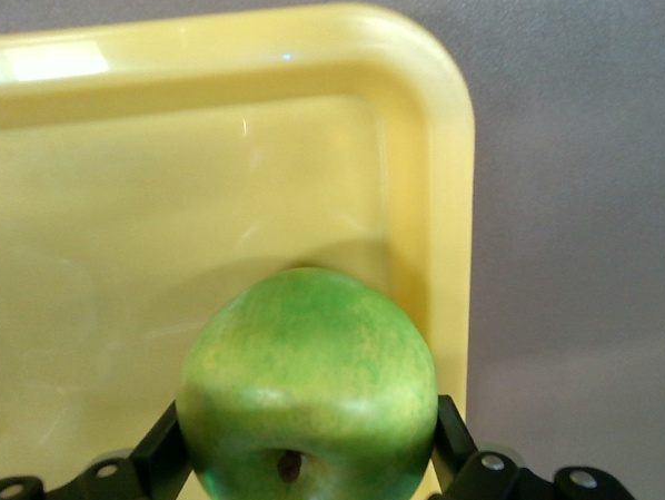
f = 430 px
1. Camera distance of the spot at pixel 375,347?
The camera is 117mm from the spot at pixel 375,347.
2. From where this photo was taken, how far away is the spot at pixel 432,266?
136mm or so.
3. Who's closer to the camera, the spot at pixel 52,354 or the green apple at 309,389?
Pretty sure it's the green apple at 309,389.
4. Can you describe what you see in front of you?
A green apple sits between the two black fingers of my gripper, over a glossy yellow tray with a rounded corner. The tray rests on a plain grey surface, and light reflects off its rim.
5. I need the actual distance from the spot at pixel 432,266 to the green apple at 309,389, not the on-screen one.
Around 55mm, point to point.
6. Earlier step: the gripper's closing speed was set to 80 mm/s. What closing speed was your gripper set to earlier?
It was set to 80 mm/s.
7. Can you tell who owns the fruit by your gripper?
No, I can't tell who owns it from this photo.
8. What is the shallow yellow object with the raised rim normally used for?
It looks like a tray, which is normally used for holding or carrying food and other items.
